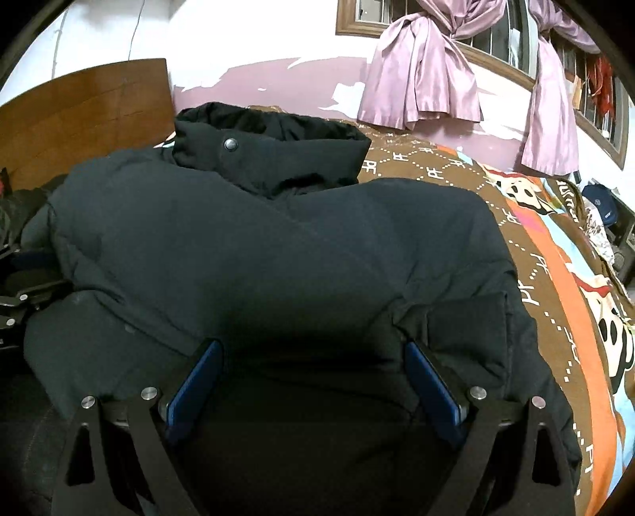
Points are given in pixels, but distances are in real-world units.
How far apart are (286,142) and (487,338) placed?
0.795 ft

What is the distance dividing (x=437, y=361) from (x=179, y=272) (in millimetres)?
119

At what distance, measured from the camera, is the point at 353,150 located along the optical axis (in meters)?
0.23

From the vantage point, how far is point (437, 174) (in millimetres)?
318

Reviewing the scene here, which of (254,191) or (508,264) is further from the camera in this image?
(254,191)

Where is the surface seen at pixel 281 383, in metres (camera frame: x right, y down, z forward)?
(-0.014, 0.045, 0.095)

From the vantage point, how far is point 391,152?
0.38 meters

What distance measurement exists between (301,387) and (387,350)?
0.04 meters

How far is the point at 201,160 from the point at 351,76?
895 mm

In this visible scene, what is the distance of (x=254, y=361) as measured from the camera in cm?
10.2

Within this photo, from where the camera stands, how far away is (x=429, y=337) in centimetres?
10.5

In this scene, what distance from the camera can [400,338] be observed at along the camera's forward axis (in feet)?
0.35

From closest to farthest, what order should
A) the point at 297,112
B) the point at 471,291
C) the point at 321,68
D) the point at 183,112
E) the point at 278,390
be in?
the point at 278,390
the point at 471,291
the point at 183,112
the point at 321,68
the point at 297,112

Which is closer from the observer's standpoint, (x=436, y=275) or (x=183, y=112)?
(x=436, y=275)

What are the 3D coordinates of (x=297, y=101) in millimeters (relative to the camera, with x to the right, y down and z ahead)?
(-71, -758, 860)

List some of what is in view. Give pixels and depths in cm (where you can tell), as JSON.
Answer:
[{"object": "brown bedspread", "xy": [556, 278]}, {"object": "collar", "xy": [230, 144], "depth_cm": 22.5}]

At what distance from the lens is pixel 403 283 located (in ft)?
0.42

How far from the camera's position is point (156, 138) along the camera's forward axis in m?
0.87
